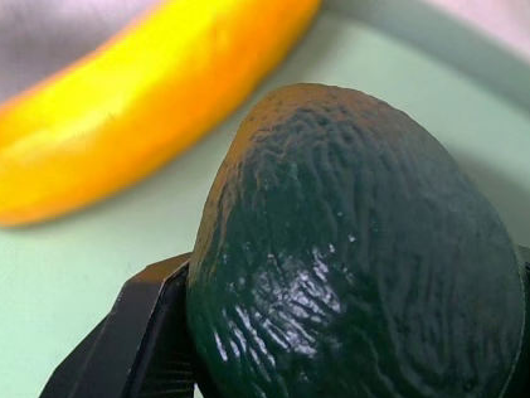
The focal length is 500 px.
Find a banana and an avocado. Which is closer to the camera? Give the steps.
Banana: at (105, 121), depth ≈ 13.4 cm
Avocado: at (356, 295), depth ≈ 6.0 cm
Compare the depths: 6.0 < 13.4
Answer: avocado
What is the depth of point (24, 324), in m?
0.142
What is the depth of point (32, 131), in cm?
13.5
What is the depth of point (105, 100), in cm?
13.2
